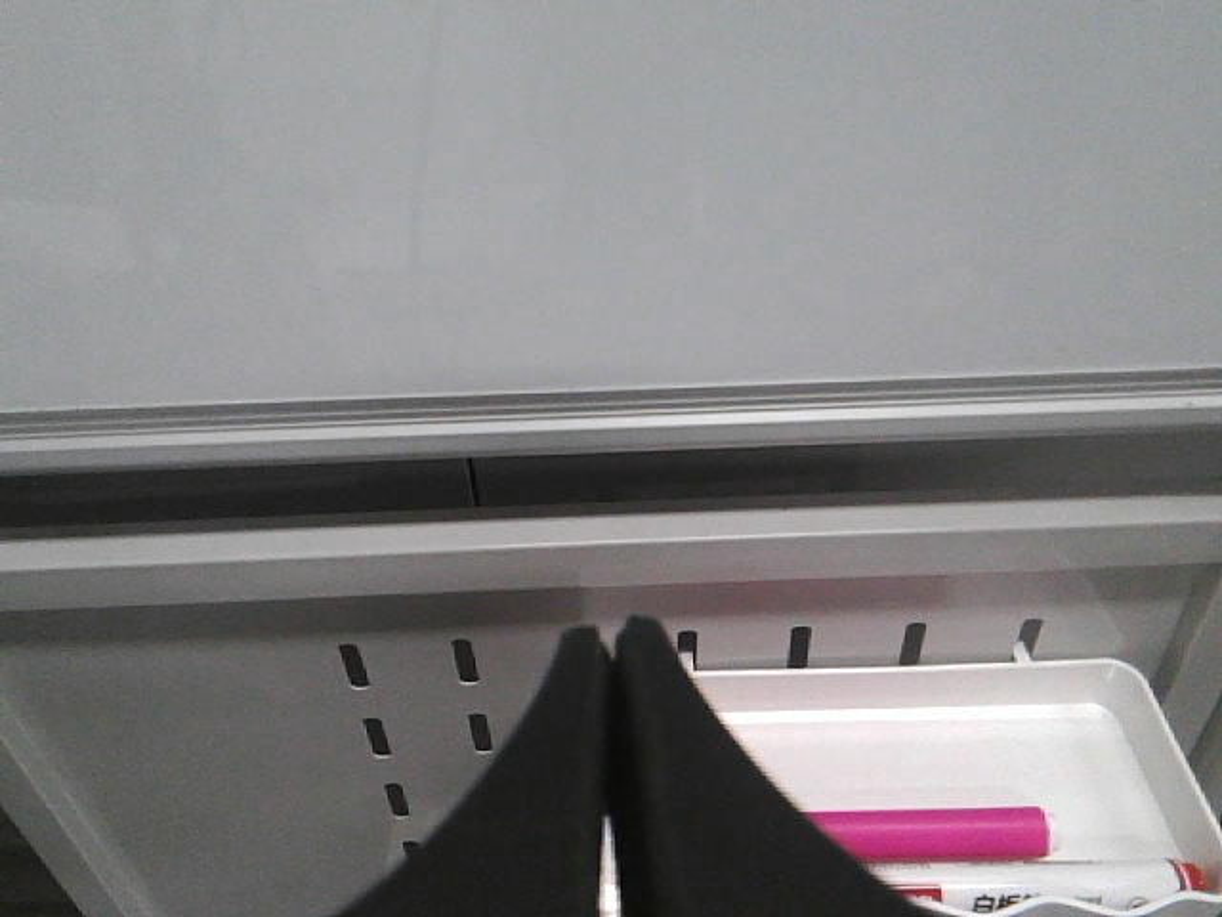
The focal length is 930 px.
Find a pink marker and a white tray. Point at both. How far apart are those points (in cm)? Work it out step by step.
Pink marker: at (927, 835), depth ~ 30.0 cm
White tray: at (1127, 717), depth ~ 33.1 cm
Offset in the image plane ~ 8.5 cm
Depth offset = 33.1 - 30.0 = 3.1 cm
Total distance = sqrt(offset in the image plane**2 + depth offset**2) = sqrt(8.5**2 + 3.1**2) = 9.0 cm
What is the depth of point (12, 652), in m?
0.332
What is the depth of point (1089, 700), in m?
0.336
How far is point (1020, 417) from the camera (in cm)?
27.4
